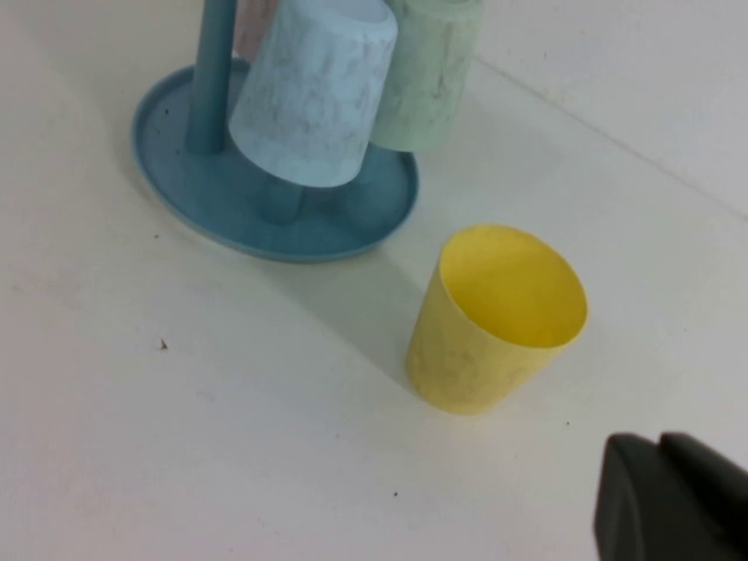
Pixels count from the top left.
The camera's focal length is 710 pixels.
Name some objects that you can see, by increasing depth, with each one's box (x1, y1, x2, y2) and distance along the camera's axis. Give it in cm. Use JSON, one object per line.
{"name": "light blue cup", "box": [229, 0, 397, 188], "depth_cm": 35.5}
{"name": "light green cup", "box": [372, 0, 483, 152], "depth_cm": 38.4}
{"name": "yellow cup", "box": [407, 224, 588, 415], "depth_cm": 39.3}
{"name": "pink cup", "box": [234, 0, 279, 63], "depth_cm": 42.3}

